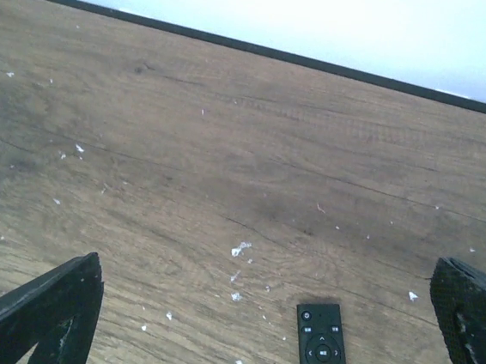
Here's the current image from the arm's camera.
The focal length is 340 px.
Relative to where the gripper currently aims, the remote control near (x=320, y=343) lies four centimetres right and nineteen centimetres down.
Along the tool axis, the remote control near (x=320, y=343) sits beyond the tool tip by twelve centimetres.
